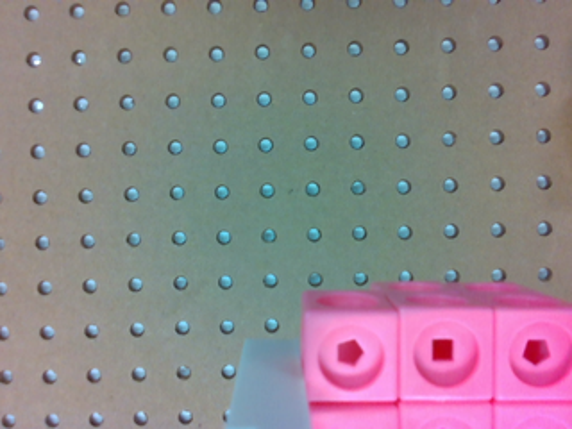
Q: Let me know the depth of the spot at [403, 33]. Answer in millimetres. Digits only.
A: 295
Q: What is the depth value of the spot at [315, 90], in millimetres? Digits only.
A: 296
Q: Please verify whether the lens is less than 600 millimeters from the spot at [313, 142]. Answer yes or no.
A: Yes
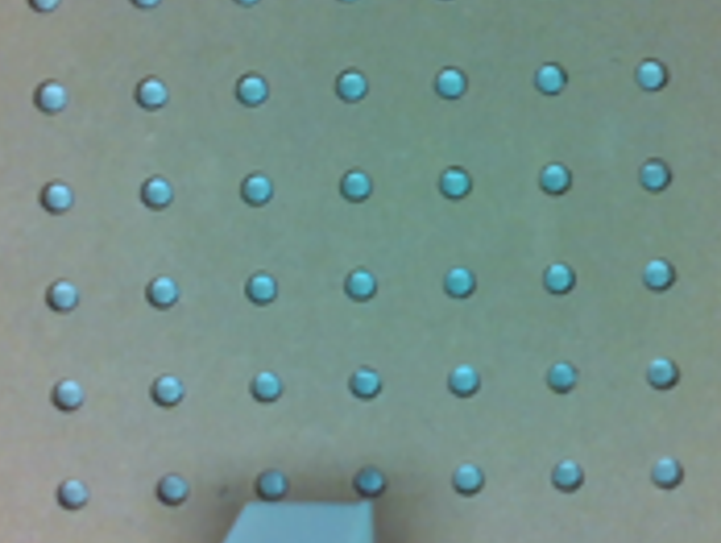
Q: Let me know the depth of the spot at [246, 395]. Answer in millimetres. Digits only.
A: 321
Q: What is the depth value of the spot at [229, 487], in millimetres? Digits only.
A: 323
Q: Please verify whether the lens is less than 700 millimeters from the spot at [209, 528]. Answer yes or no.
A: Yes
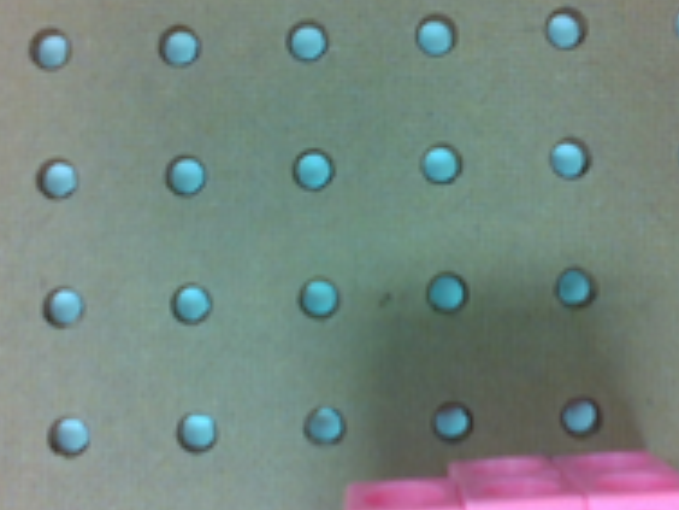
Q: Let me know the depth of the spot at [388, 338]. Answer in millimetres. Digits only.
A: 212
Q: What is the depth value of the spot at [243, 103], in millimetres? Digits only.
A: 214
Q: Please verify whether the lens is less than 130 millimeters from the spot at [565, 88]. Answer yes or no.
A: No
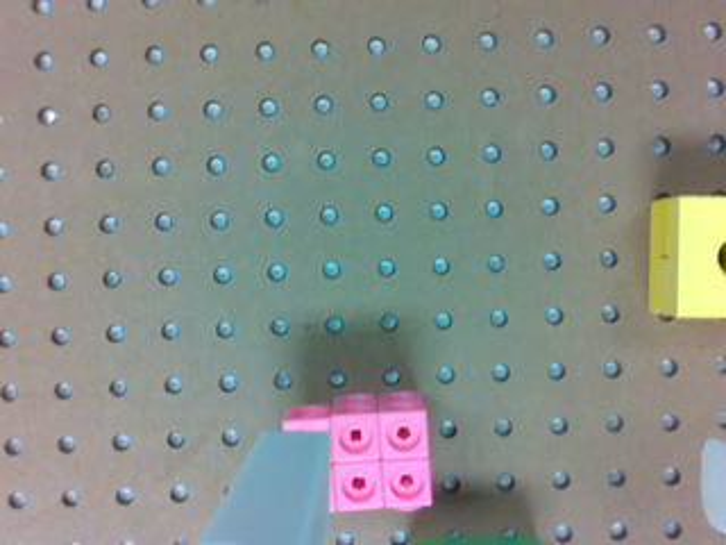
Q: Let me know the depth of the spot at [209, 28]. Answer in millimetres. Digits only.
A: 311
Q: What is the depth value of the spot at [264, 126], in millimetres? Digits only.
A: 312
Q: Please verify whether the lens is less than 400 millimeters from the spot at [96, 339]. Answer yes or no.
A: Yes
